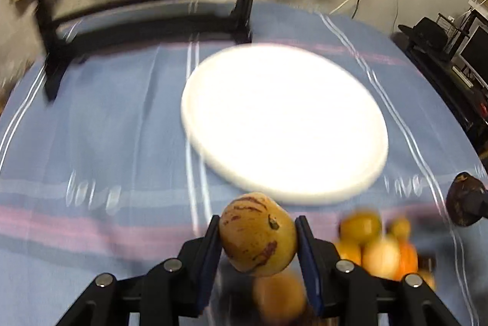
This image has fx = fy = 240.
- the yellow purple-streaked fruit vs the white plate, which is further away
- The white plate is farther.
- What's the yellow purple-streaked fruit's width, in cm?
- Something like 3.6 centimeters.
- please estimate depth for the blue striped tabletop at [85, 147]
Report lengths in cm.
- Roughly 22.3 centimeters from the viewpoint.
